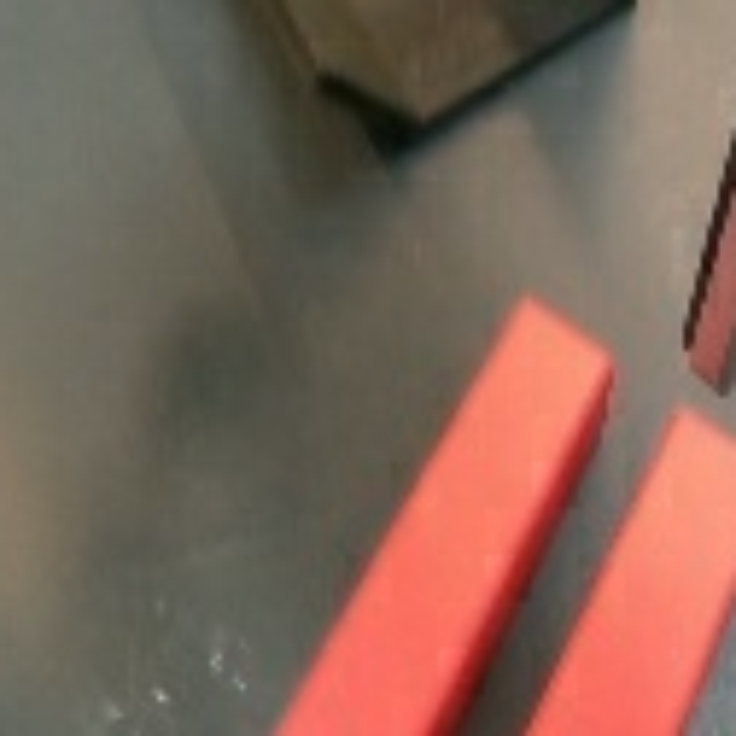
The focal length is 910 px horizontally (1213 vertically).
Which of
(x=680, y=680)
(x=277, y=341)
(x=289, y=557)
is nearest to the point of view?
(x=680, y=680)

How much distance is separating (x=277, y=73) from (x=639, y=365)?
0.128 m

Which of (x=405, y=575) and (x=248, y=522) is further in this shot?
(x=248, y=522)

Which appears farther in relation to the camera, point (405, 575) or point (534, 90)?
point (534, 90)

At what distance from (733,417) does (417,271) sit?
8.5 centimetres

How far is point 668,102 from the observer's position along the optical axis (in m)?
0.253

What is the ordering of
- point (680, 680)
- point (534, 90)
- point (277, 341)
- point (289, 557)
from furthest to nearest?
1. point (534, 90)
2. point (277, 341)
3. point (289, 557)
4. point (680, 680)

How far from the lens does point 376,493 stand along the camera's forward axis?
21.9 cm

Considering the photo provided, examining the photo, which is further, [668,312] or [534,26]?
[534,26]

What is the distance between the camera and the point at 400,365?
23.1 centimetres

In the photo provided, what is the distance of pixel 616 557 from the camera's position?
0.180 meters

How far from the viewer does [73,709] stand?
209 millimetres

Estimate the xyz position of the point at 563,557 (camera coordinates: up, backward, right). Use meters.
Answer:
(-0.032, -0.206, 0.045)

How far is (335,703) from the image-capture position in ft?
0.579

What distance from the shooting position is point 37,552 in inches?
8.85

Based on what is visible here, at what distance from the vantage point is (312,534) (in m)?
0.217

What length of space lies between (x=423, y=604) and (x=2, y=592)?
103 mm

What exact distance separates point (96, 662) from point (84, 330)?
68 millimetres

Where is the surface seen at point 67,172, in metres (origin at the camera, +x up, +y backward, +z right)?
(0.043, -0.271, -0.086)

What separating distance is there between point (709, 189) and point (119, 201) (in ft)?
0.541

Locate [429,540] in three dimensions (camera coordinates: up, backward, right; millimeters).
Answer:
(-26, -186, 13)

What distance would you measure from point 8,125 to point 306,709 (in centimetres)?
17.5

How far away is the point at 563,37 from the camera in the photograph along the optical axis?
26.1 cm
